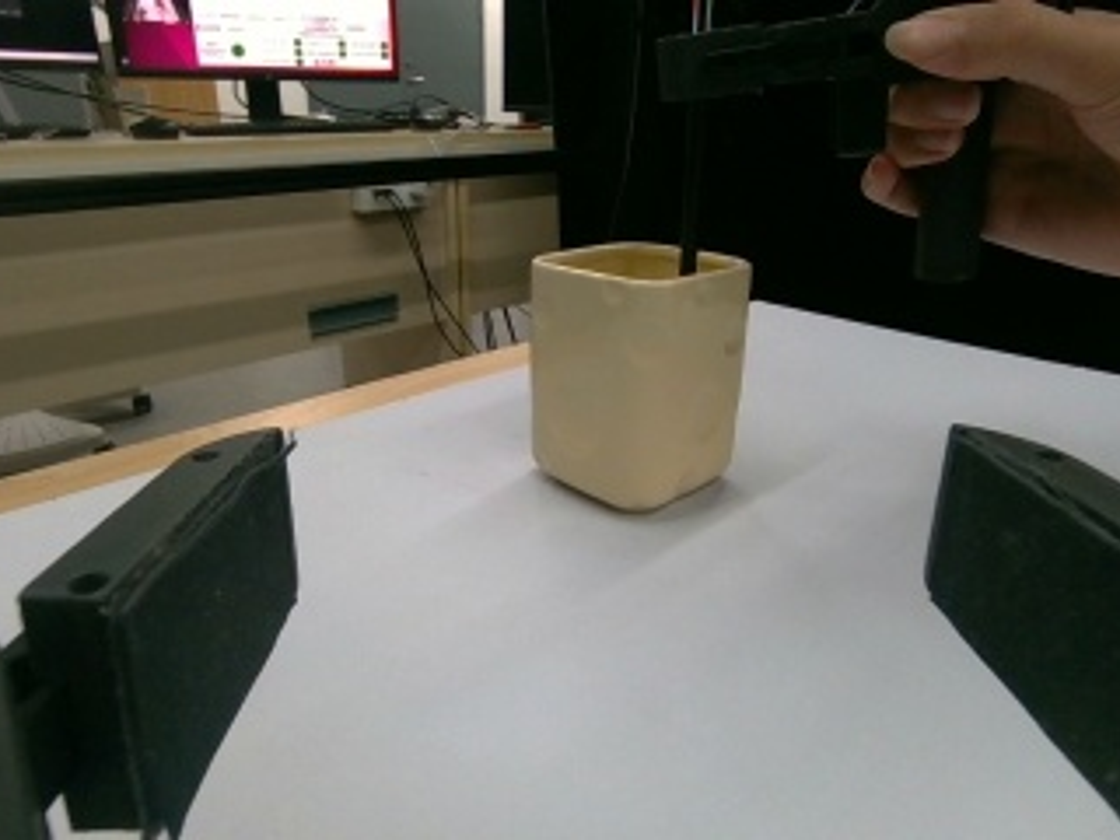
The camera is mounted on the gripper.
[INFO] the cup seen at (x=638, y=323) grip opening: 96 millimetres
